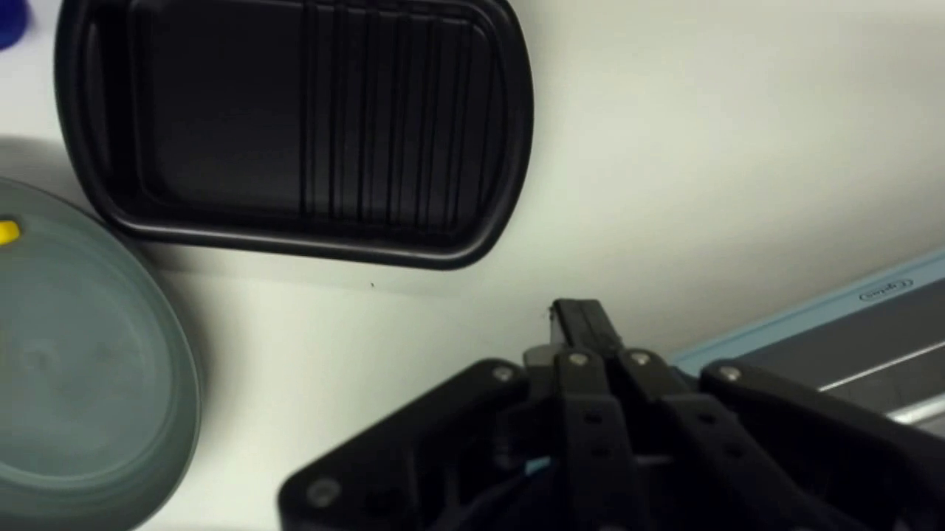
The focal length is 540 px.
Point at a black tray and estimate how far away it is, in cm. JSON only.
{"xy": [290, 126], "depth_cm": 33.3}
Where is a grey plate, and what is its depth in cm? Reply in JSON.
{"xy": [100, 375], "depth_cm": 37.8}
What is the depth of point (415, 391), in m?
0.384
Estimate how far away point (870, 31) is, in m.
0.311
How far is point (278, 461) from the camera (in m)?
0.402
